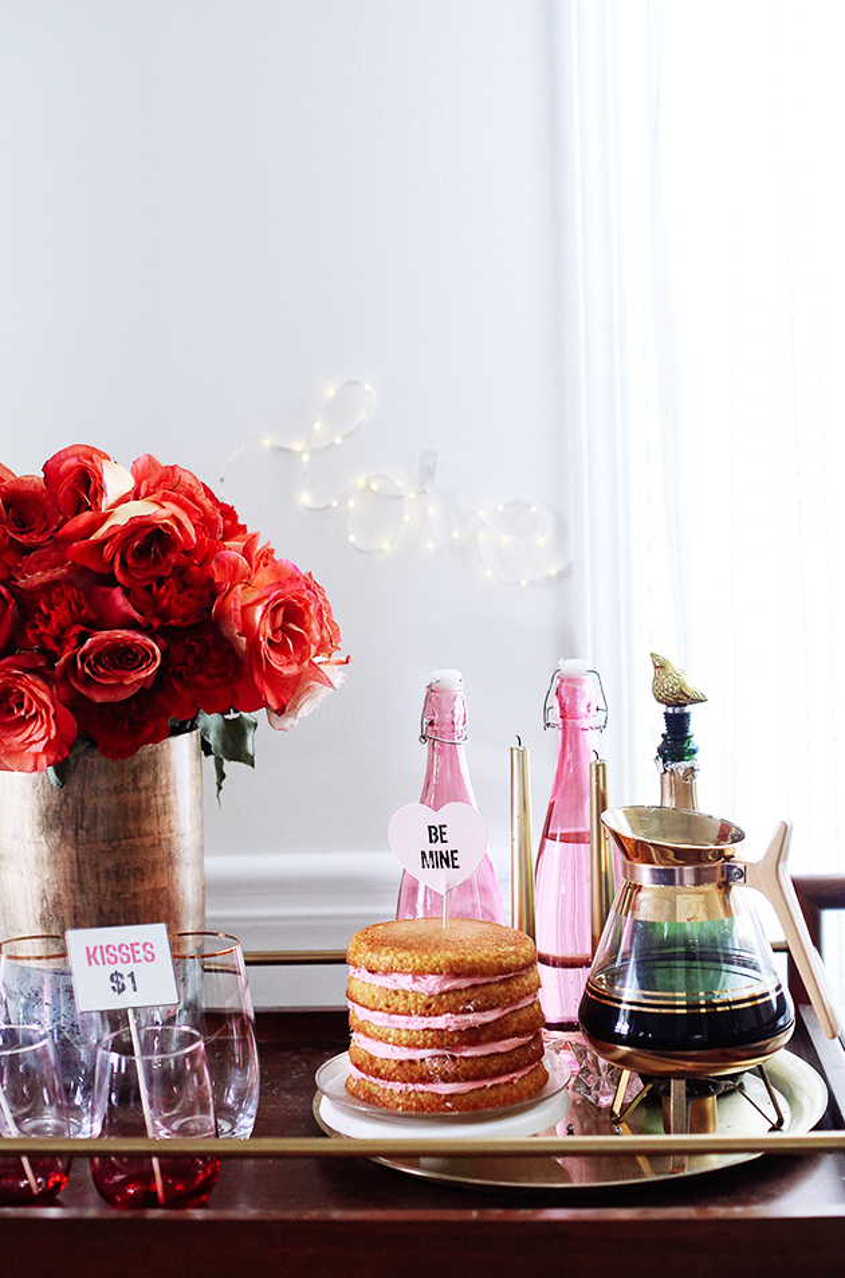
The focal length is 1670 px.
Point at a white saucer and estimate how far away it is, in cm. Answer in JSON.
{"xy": [437, 1125], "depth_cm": 125.9}
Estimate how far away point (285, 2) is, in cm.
188.9
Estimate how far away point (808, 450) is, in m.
1.805
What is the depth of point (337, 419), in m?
1.897
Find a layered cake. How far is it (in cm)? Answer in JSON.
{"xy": [443, 1015], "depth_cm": 127.1}
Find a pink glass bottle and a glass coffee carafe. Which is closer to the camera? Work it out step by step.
Pink glass bottle: at (568, 854), depth ≈ 150.7 cm
Glass coffee carafe: at (694, 949), depth ≈ 125.2 cm
Depths: 125.2 < 150.7
Answer: glass coffee carafe
